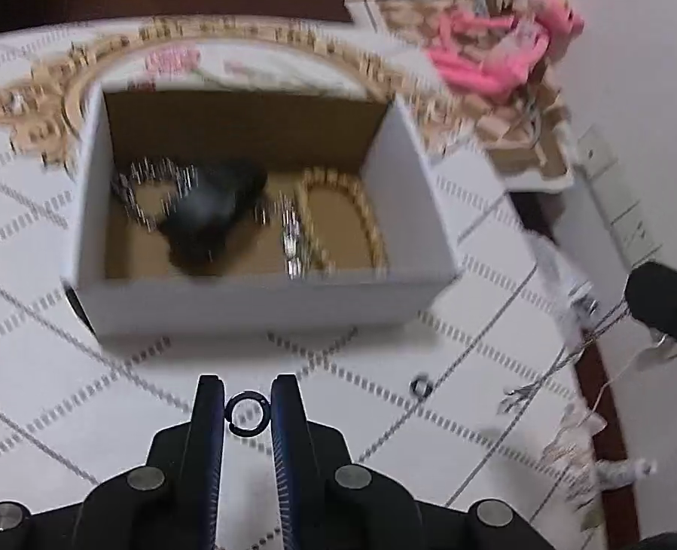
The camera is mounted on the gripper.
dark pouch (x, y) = (211, 209)
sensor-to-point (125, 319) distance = 20 centimetres.
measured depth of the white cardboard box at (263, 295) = 20 centimetres.
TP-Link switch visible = N.
